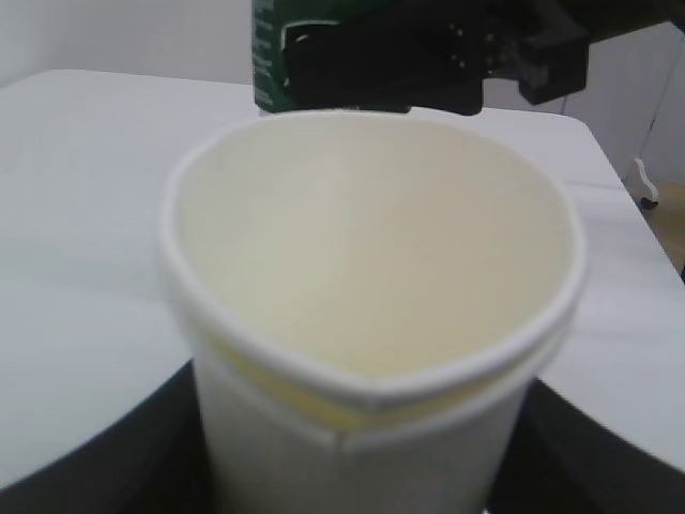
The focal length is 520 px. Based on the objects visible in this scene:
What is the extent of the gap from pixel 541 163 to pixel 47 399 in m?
0.380

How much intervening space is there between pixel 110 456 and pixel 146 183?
0.336 m

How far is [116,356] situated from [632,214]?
34.0cm

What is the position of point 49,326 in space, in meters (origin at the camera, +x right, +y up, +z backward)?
(-0.140, -0.042, -0.255)

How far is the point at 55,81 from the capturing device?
0.568m

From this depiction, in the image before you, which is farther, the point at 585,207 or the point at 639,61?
the point at 639,61

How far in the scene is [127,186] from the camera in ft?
1.241

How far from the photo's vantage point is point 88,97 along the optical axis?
0.530 m

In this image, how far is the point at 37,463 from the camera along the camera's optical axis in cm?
19.3

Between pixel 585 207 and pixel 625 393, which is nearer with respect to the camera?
pixel 625 393

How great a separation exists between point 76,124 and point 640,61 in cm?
176.3

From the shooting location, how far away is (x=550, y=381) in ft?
0.781

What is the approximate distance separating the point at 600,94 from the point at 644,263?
5.440ft

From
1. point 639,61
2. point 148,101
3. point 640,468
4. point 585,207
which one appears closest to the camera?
point 640,468

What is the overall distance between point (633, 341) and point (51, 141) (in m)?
0.440

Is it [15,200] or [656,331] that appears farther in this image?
[15,200]

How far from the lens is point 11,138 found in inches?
17.27

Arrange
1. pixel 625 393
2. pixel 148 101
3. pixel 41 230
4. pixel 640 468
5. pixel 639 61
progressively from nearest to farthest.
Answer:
1. pixel 640 468
2. pixel 625 393
3. pixel 41 230
4. pixel 148 101
5. pixel 639 61

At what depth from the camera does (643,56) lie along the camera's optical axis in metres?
1.679

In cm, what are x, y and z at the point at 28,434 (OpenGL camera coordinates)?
(-12.0, -7.5, -20.3)

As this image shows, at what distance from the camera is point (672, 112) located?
5.971 feet

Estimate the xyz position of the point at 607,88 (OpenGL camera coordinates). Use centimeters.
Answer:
(86.8, 49.5, -174.2)

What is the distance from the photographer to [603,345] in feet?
0.851
